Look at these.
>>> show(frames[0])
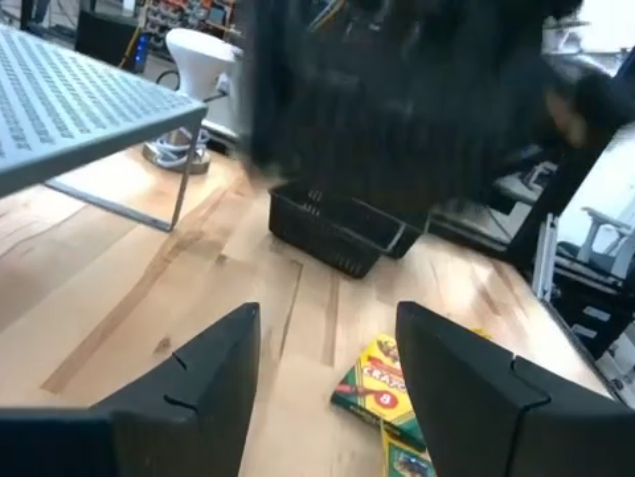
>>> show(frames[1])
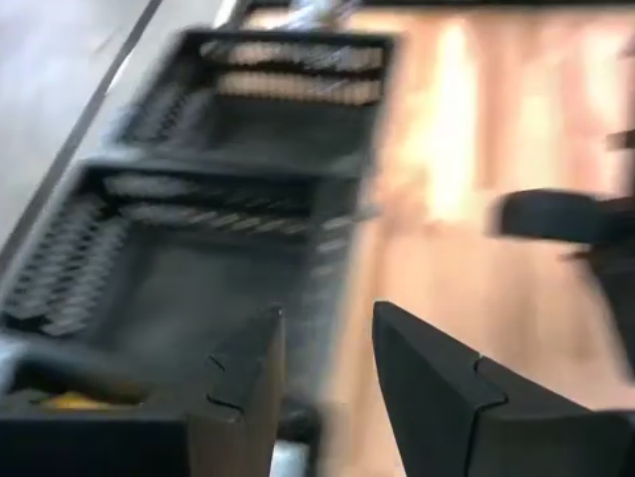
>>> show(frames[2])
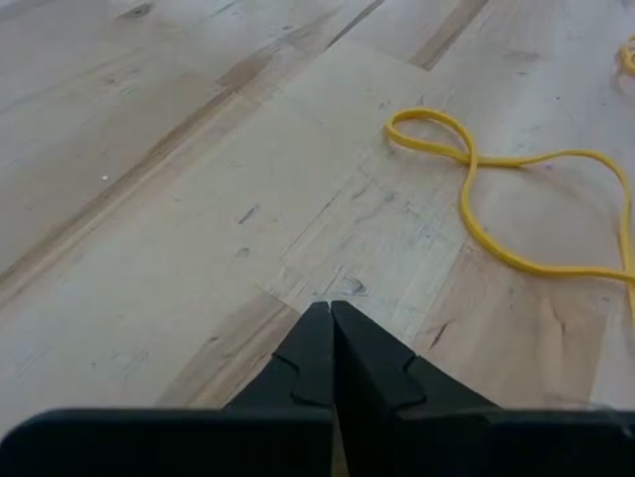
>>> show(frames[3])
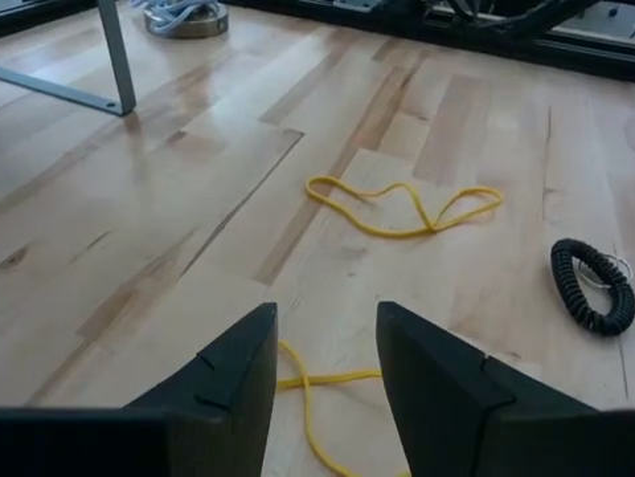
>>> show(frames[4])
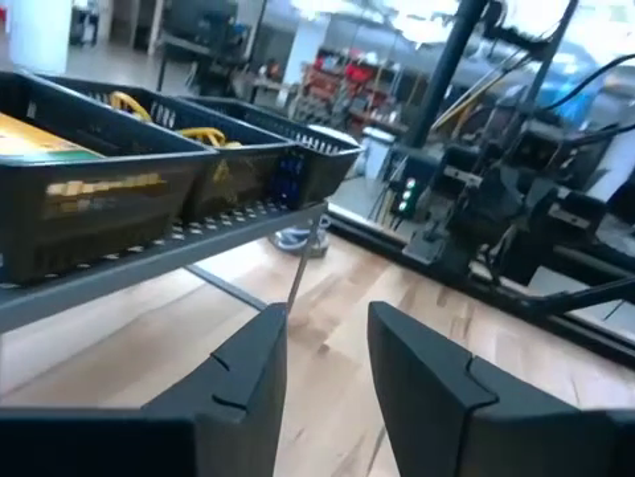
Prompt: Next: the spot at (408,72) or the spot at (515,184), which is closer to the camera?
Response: spot at (515,184)

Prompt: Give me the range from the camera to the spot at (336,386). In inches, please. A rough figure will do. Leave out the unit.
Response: 15

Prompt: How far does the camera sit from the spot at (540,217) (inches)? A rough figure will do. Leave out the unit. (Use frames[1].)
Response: 9

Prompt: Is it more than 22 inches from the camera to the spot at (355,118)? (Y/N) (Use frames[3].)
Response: N

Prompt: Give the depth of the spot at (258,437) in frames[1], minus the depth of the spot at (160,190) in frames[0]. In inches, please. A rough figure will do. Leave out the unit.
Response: -18

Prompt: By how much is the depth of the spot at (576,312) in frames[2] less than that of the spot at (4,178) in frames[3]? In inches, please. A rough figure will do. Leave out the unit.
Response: 6

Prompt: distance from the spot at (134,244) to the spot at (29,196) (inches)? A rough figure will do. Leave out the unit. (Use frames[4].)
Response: 3

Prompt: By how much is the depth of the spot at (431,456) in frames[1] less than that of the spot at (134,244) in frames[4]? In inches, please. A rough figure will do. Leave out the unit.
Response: 5

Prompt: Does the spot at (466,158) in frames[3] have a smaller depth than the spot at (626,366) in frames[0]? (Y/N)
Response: Y

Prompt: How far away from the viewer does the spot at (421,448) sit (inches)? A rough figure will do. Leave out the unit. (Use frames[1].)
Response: 3

